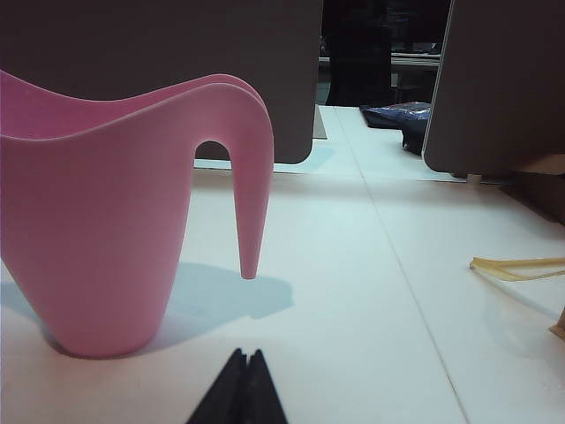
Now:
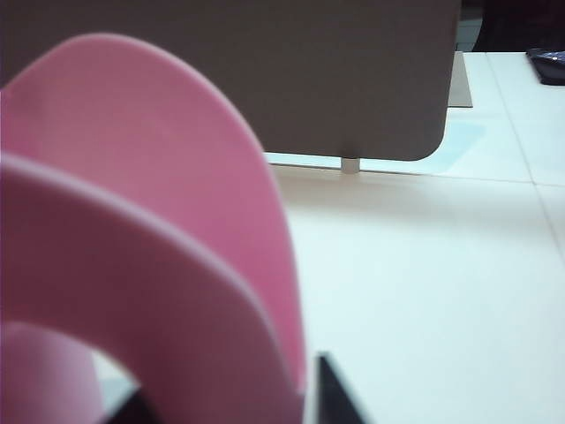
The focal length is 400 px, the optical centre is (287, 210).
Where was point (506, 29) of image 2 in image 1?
[348, 92]
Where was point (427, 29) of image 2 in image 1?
[300, 84]
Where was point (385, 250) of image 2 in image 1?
[285, 207]
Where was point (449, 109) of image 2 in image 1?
[313, 139]
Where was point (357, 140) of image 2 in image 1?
hidden
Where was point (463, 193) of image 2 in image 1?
[325, 182]
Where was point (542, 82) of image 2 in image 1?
[369, 126]
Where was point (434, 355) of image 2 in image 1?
[317, 243]
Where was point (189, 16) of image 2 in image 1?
[145, 62]
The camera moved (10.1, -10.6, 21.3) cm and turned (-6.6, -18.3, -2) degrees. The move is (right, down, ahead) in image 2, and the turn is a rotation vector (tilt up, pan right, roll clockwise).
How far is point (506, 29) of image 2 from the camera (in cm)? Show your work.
Same point in image 1: (348, 92)
Lens distortion: small
With the camera's turn undone = (348, 92) rotated by (6.6, 18.3, 2) degrees = (503, 28)
Shift in x = 503 - 506 = -3 px, too small to triangulate
Depth ≈ 234.4 cm
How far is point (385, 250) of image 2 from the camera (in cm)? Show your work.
Same point in image 1: (285, 207)
Lens distortion: small
With the camera's turn undone = (285, 207) rotated by (6.6, 18.3, 2) degrees = (419, 161)
Shift in y = 161 - 250 = -89 px
Pixels from centre = 161 - 210 = -49 px
Depth = (focal length · move down - pixels from centre · move ahead) / shift = (400 · (-10.6) - (-49) · 21.3) / (-89) = (-4240 - (-1043.7)) / (-89) = -3196.3 / (-89) = 35.9 cm
